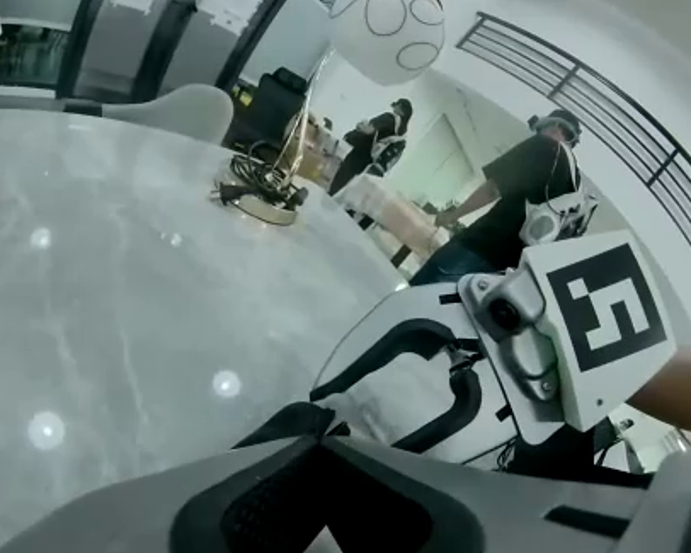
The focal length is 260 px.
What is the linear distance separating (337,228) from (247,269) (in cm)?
29.9

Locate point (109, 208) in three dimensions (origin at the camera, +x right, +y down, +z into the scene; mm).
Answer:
(-225, -75, 190)

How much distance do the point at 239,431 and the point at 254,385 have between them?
1.51 inches

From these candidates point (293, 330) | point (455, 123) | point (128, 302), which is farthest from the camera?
point (455, 123)

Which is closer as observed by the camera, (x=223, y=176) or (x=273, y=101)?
(x=223, y=176)

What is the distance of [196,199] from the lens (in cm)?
29.0

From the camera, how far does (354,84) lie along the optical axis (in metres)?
2.893

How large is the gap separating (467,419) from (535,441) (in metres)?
0.041

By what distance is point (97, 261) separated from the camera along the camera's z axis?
5.90 inches

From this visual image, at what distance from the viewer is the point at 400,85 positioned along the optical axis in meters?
3.225

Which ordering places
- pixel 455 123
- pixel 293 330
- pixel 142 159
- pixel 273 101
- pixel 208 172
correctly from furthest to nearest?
pixel 455 123 > pixel 273 101 > pixel 208 172 > pixel 142 159 > pixel 293 330

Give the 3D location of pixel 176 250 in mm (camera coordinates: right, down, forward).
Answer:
(-158, -28, 213)

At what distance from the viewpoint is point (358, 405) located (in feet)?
0.740

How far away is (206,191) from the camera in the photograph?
0.320m

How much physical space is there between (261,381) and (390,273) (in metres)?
0.409

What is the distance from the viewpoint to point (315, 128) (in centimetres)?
280.1

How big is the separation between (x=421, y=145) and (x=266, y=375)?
4826 mm

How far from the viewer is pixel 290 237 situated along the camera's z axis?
0.372 meters

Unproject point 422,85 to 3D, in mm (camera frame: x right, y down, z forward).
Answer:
(1179, -2806, 3391)

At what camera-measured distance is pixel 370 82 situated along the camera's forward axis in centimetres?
297.3

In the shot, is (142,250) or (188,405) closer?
(188,405)

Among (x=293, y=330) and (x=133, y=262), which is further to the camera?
(x=293, y=330)

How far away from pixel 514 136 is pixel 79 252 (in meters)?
4.267
